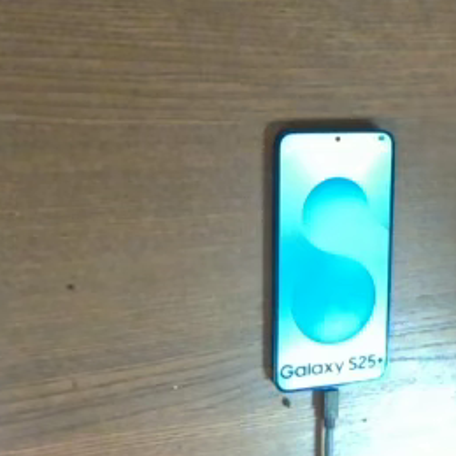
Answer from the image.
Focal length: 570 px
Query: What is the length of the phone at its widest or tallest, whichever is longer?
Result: 15.6 centimetres
